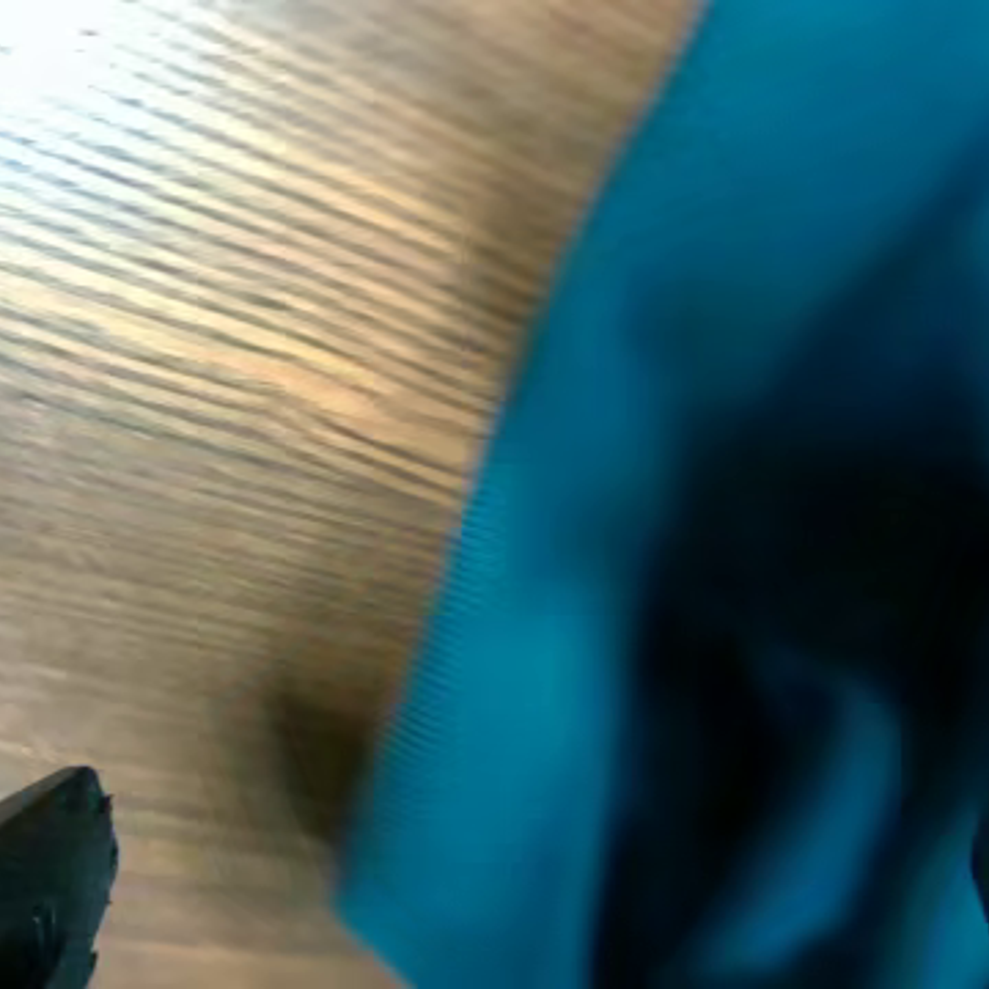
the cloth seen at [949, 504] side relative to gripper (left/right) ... Right.
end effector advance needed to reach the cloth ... 5.9 cm.
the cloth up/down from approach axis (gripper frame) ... Up 0.7 cm.
